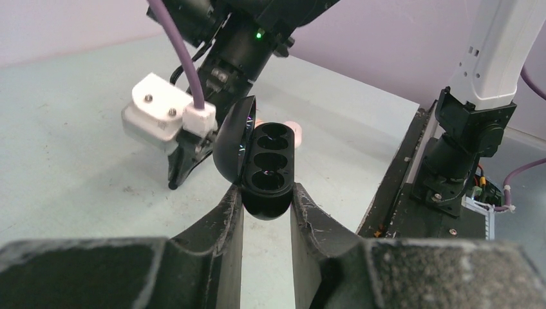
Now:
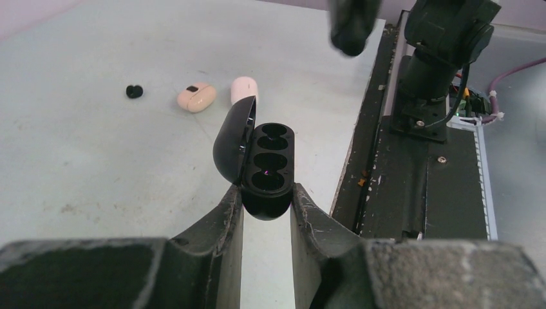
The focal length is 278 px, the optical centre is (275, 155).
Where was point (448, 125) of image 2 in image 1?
[463, 204]
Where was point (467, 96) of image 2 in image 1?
[483, 184]
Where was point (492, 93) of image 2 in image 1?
[507, 187]
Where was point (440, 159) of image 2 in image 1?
[451, 231]
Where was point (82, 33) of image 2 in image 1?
[164, 55]
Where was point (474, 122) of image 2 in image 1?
[487, 208]
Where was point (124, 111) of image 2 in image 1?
hidden
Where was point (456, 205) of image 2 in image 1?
hidden
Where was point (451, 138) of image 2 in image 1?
[463, 215]
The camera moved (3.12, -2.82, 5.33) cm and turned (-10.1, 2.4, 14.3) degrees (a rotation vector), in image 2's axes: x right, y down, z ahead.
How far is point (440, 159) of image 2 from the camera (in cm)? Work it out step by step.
Match in image 1: (451, 231)
Lens distortion: small
With the camera's turn undone = (451, 231) rotated by (10.1, -2.4, -14.3) degrees = (439, 138)
Shift in y = 138 - 159 = -21 px
Pixels from centre = 138 - 155 = -17 px
Depth = (focal length * move down - pixels from centre * move ahead) / shift = (278 * (-2.82) - (-17) * 5.33) / (-21) = (-783.96 - (-90.61)) / (-21) = -693.35 / (-21) = 33.0 cm
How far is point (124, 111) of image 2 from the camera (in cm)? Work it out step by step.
Match in image 1: hidden, so can't triangulate
Estimated depth ≈ 40.4 cm
